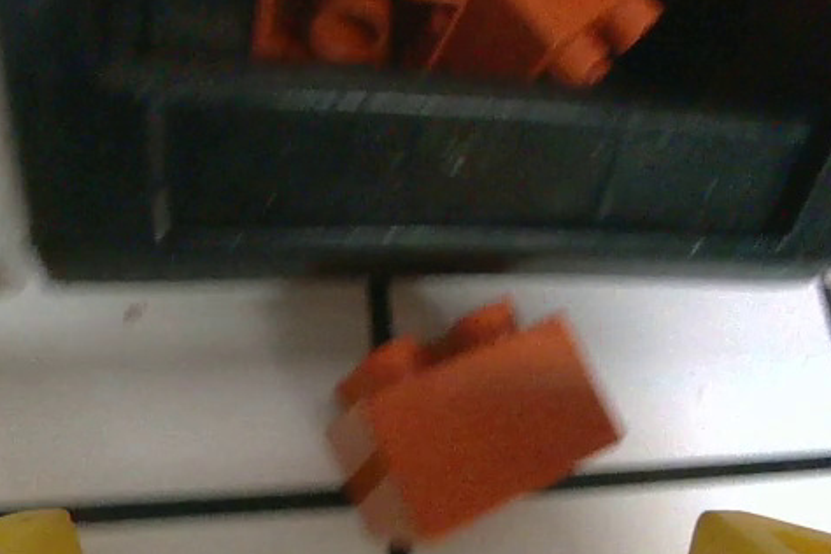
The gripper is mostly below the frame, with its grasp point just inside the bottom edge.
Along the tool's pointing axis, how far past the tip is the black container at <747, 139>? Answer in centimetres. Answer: Around 2.7 cm to go.
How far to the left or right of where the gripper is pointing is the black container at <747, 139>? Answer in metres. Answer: I'd say 0.051 m to the right.
